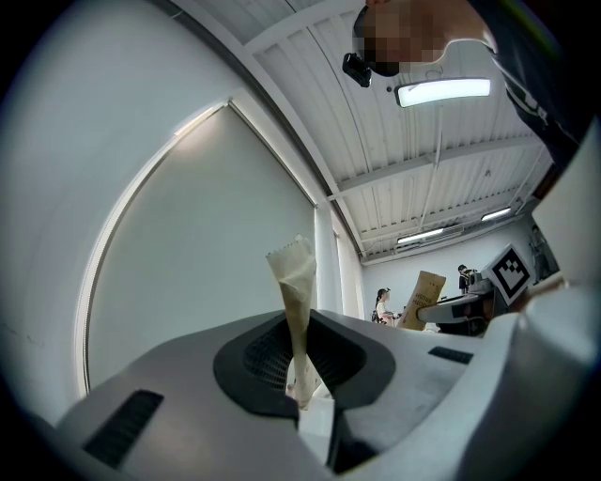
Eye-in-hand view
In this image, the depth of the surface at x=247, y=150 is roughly 95 cm.
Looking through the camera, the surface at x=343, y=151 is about 162 cm away.
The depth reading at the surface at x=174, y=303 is 37 cm.
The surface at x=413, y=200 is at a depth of 231 cm.
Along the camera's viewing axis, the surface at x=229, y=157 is 77 cm out.
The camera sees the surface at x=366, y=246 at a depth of 384 cm.
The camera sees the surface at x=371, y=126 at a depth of 128 cm.
